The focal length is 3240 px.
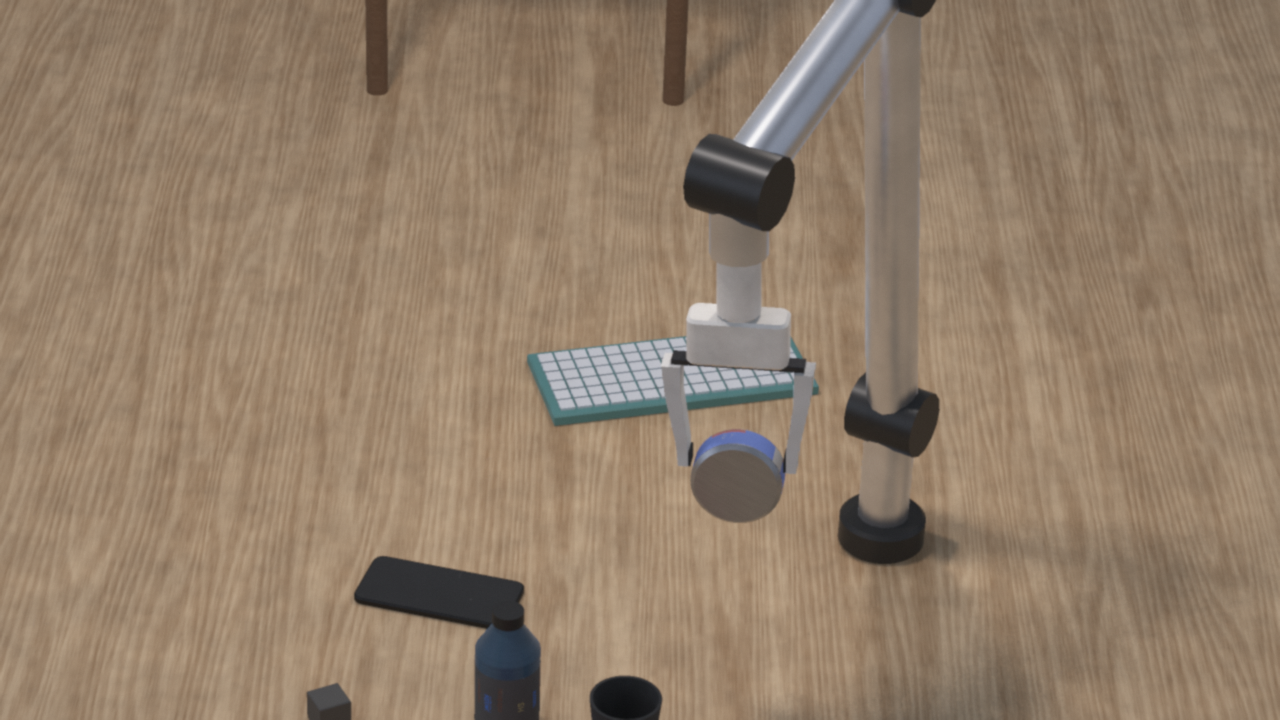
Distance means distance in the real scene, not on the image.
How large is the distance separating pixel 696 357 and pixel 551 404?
0.651m

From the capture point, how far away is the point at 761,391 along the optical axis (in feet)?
11.703

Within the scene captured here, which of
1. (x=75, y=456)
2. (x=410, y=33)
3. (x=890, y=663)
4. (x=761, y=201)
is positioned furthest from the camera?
(x=410, y=33)

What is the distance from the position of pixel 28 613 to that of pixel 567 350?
2.355ft

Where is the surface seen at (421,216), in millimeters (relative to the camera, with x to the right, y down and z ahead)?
(-263, -172, 3889)

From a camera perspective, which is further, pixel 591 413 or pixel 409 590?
pixel 591 413

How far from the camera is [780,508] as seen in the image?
3.404 meters

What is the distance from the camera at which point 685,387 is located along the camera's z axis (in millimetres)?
3562

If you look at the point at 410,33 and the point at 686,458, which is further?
the point at 410,33

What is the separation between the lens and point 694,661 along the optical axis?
10.436 ft

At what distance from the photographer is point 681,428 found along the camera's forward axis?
116.03 inches

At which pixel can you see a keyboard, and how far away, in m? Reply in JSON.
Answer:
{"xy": [639, 381], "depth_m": 3.569}

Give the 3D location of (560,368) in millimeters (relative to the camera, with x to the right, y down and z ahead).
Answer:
(-88, 9, 3590)

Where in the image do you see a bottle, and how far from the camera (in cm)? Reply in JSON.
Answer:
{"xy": [507, 668], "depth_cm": 300.1}

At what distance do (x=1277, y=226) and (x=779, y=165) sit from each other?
1313 mm

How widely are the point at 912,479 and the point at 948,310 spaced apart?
1.152 ft

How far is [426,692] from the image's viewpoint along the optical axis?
3126 mm

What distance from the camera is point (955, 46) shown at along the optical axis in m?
4.311

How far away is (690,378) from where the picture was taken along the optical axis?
11.738ft
